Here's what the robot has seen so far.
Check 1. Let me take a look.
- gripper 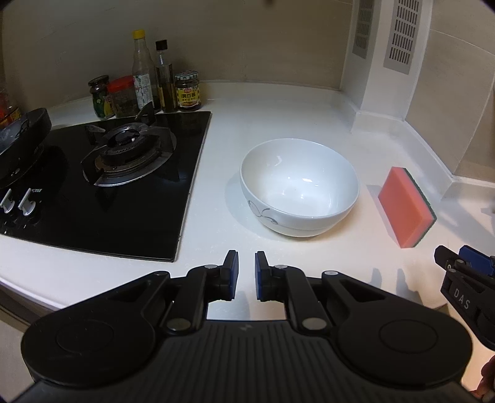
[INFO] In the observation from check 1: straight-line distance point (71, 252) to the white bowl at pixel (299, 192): 36.3 centimetres.
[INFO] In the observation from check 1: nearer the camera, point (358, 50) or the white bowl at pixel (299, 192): The white bowl at pixel (299, 192).
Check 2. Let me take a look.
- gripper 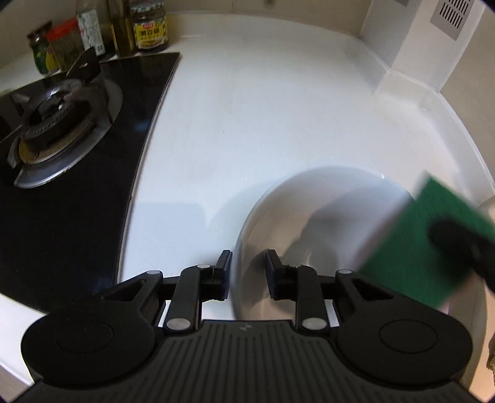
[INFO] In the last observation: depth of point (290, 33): 37.5 centimetres.
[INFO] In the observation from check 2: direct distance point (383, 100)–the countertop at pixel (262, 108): 24.9 centimetres.
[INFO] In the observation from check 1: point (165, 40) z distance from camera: 42.9 centimetres.
